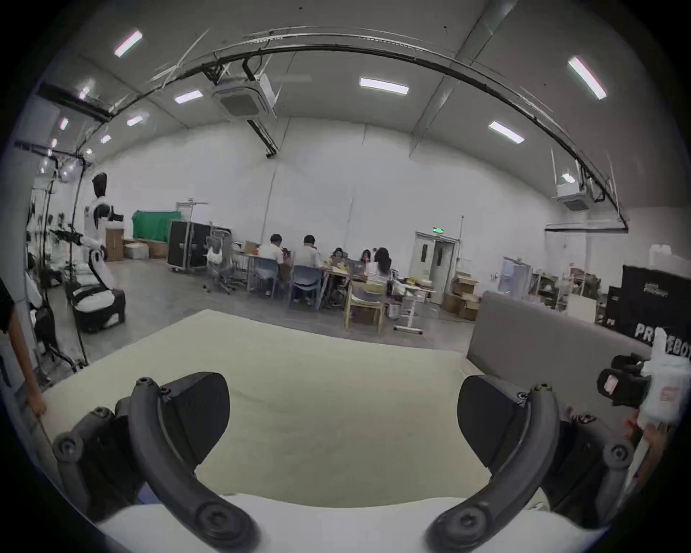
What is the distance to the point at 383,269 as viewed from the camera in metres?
2.952

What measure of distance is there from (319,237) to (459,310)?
15.130 ft

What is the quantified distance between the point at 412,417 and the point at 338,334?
208.2cm

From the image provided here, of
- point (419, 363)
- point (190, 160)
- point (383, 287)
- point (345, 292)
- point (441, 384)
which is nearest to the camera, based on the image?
point (441, 384)

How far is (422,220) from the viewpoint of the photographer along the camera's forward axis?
5.956 m

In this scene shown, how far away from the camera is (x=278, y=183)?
5.777 metres

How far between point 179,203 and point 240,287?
17.366 feet

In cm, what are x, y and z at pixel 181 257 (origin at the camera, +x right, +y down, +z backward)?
(-403.6, -49.7, -396.2)

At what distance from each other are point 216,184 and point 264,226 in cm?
257.5

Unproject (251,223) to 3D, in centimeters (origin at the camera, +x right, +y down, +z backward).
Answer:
(-298.0, -171.7, -592.7)

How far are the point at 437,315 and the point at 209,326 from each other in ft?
16.739

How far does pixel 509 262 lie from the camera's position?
6.140 meters

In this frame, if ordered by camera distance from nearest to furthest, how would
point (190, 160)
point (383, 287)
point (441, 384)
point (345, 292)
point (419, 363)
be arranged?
point (441, 384), point (419, 363), point (383, 287), point (345, 292), point (190, 160)

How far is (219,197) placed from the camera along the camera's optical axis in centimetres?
580.2

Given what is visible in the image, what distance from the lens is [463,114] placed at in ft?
12.402

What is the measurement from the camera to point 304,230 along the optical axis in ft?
19.573

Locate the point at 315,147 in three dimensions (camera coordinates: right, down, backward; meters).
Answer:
(-0.962, -4.143, -5.641)

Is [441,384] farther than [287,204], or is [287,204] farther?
[287,204]

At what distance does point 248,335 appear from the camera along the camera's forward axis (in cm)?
113.6

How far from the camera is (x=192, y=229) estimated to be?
402.4cm

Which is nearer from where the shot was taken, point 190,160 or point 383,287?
point 383,287

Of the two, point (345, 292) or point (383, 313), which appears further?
point (345, 292)

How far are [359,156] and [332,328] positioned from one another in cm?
535.1
